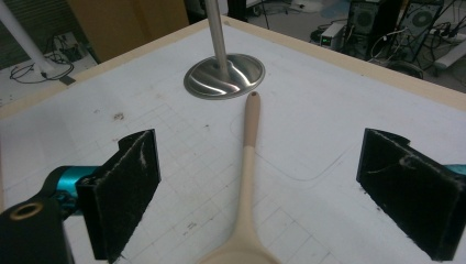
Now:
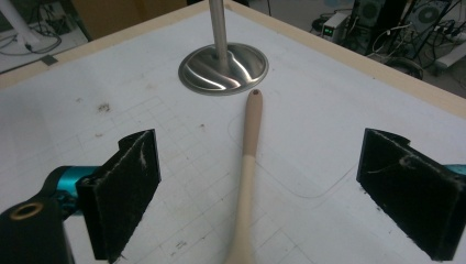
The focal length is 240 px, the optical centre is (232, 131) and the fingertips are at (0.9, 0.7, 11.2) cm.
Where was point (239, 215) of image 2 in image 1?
[242, 197]
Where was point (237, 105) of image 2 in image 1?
[238, 106]
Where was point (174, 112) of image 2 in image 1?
[181, 116]
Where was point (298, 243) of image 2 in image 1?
[296, 219]
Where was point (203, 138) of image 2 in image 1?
[208, 136]
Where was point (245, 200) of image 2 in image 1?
[247, 184]
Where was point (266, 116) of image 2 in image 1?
[264, 114]
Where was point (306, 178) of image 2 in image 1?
[302, 164]
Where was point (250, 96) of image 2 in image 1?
[248, 97]
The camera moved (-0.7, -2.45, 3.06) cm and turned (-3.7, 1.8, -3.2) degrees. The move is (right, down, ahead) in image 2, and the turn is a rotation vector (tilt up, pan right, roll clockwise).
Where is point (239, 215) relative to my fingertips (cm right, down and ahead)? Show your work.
Same point in image 1: (242, 197)
Lens distortion: small
Corrected for the turn = (242, 197) rotated by (3.7, -1.8, 3.2) degrees = (231, 181)
Disparity in y = 181 - 215 = -34 px
Pixels from centre = 181 - 131 = 50 px
Depth = (focal length * move down - pixels from centre * move ahead) / disparity = (240 * (-2.45) - 50 * 3.06) / (-34) = (-588 - 153) / (-34) = -741 / (-34) = 21.8 cm
Right of the camera = (x - centre x) * depth / focal length = (239 - 232) * 21.8 / 240 = 0.6 cm
Down from the camera = (y - centre y) * depth / focal length = (215 - 131) * 21.8 / 240 = 7.6 cm
Offset = (right, down, depth) - fingertips = (0.6, 7.6, 21.8) - (0.9, 0.7, 11.2) = (-0.3, 6.9, 10.6) cm
Would the fingertips close on that exact spot? no
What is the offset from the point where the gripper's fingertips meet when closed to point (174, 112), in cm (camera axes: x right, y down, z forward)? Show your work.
Same point in image 1: (181, 116)
Lens distortion: small
Corrected for the turn = (181, 116) rotated by (3.7, -1.8, 3.2) degrees = (174, 97)
Disparity in y = 97 - 112 = -15 px
Pixels from centre = 97 - 131 = -34 px
Depth = (focal length * move down - pixels from centre * move ahead) / disparity = (240 * (-2.45) - (-34) * 3.06) / (-15) = (-588 - (-104.04)) / (-15) = -483.96 / (-15) = 32.3 cm
Right of the camera = (x - centre x) * depth / focal length = (174 - 232) * 32.3 / 240 = -7.8 cm
Down from the camera = (y - centre y) * depth / focal length = (112 - 131) * 32.3 / 240 = -2.6 cm
Offset = (right, down, depth) - fingertips = (-7.8, -2.6, 32.3) - (0.9, 0.7, 11.2) = (-8.7, -3.3, 21.1) cm
Would the fingertips close on that exact spot? no
